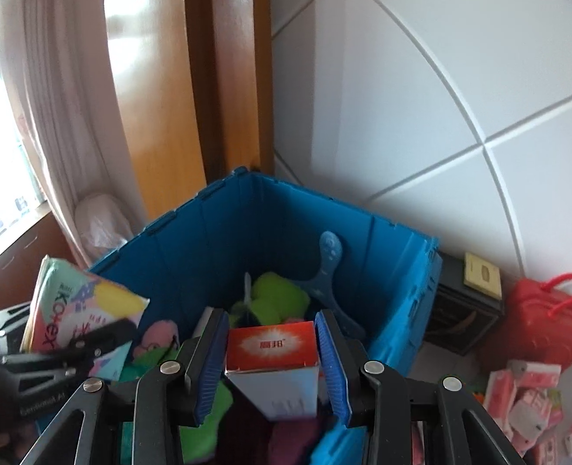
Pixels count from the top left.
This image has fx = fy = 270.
which one is more distant the surface at 225,396 or the surface at 362,333

That would be the surface at 362,333.

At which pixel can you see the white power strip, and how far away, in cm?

No white power strip in view, so I can't say.

